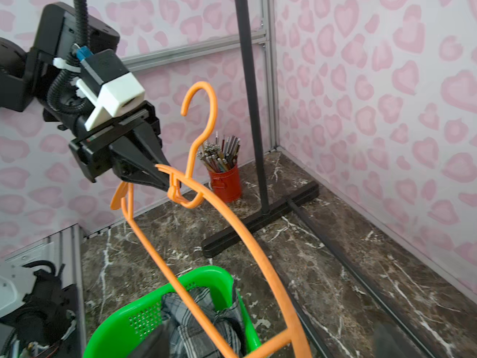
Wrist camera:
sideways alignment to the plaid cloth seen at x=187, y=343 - Left 11.5 centimetres.
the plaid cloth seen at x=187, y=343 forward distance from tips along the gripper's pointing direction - 13.7 centimetres.
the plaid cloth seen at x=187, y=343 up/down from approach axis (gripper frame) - Down 25.2 centimetres.
